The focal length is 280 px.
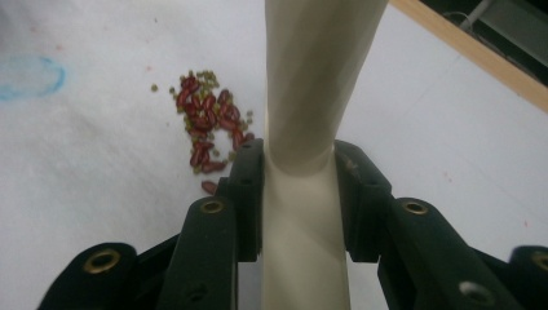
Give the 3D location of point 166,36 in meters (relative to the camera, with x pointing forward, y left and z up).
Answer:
(0.258, 0.099, 0.109)

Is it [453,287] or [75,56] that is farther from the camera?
[75,56]

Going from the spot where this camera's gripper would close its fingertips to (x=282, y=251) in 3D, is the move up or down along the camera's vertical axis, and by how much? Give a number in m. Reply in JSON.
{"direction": "down", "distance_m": 0.021}

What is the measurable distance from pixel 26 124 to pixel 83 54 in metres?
0.074

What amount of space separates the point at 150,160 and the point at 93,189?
38mm

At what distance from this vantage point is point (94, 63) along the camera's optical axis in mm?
228

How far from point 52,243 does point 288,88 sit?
0.568ft

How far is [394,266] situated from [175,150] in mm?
172

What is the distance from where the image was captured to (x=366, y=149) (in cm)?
24.2

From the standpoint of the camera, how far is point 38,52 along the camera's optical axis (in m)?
0.222

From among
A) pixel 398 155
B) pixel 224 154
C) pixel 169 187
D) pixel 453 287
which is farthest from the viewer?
pixel 398 155

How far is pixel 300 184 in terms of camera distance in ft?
0.308

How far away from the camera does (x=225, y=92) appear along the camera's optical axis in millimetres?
238

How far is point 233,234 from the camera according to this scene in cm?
6.3

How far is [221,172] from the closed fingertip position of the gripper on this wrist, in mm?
101

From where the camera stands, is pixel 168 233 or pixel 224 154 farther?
pixel 224 154

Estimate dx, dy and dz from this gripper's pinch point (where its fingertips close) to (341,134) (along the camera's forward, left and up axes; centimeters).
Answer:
(13.2, -5.1, 2.4)

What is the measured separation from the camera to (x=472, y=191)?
0.244 metres

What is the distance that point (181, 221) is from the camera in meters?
0.181

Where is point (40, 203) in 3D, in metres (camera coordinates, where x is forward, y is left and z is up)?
(0.169, 0.141, -0.030)

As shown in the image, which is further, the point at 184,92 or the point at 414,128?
the point at 414,128

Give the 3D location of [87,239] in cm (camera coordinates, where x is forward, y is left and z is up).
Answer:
(16.5, 11.0, -5.0)

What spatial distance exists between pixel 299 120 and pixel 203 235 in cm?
3.9

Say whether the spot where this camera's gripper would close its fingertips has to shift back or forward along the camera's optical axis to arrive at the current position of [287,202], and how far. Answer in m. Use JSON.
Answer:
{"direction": "back", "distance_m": 0.022}

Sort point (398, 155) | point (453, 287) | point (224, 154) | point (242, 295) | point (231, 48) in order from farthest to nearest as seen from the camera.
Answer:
point (231, 48), point (398, 155), point (224, 154), point (242, 295), point (453, 287)

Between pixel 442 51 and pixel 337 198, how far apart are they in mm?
344

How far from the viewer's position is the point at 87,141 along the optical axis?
0.637ft
